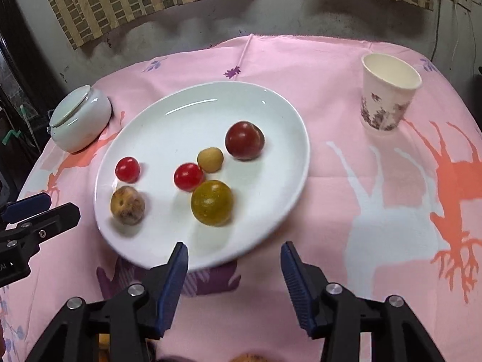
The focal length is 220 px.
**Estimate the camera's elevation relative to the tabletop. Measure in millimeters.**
The camera is at 193 mm.

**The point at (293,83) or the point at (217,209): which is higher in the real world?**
It's the point at (217,209).

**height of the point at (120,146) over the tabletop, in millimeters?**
It's 17 mm up.

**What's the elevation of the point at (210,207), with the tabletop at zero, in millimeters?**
It's 34 mm up.

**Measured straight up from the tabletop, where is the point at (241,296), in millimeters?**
It's 0 mm up.

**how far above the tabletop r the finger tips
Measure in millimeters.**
The drop is 65 mm.

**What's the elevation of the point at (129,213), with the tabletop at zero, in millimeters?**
It's 24 mm up.

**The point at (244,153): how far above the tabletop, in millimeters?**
It's 18 mm up.

